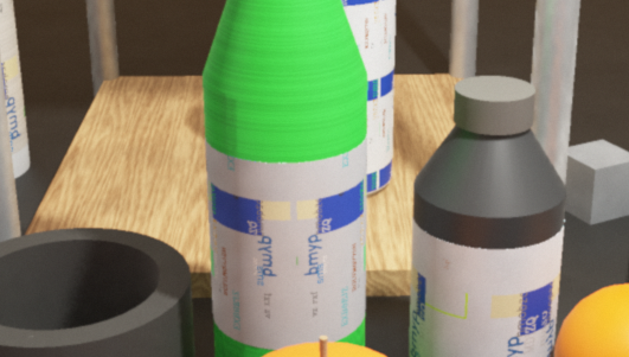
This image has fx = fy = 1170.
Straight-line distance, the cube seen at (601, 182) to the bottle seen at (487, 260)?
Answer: 21 centimeters
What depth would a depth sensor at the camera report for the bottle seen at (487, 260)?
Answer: 43 centimeters
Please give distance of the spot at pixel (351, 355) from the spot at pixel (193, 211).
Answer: 26 centimeters
